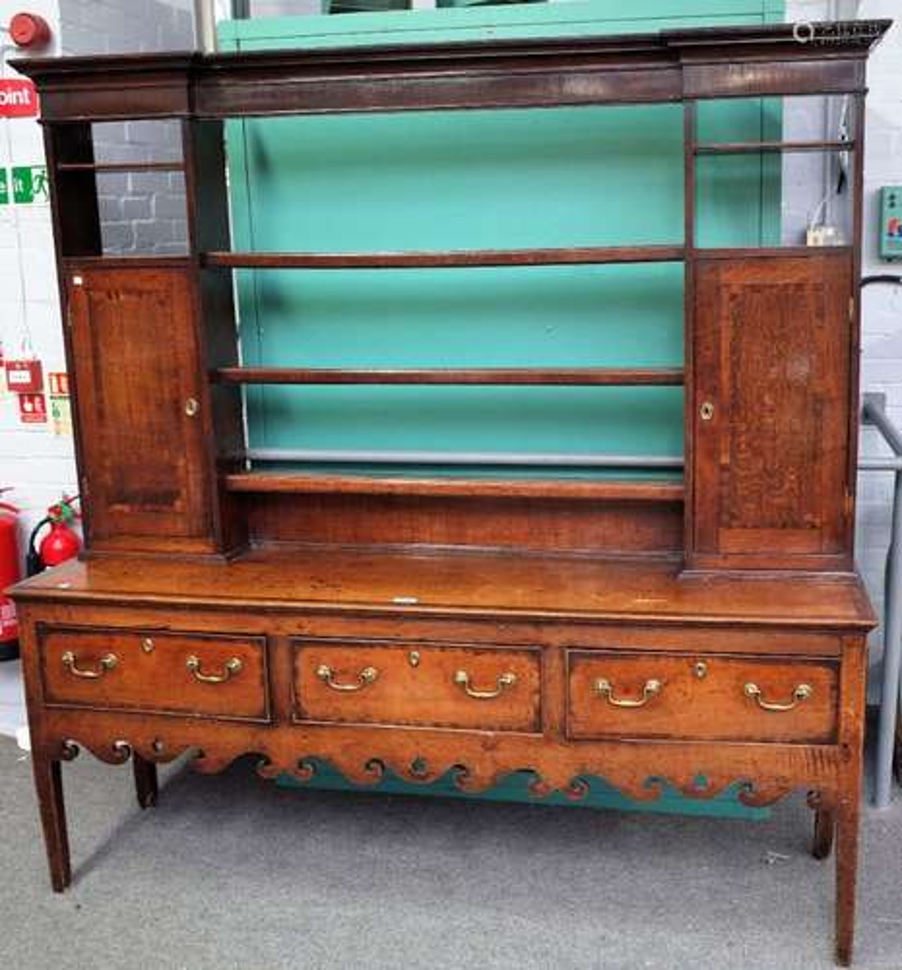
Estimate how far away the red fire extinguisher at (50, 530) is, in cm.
346.3
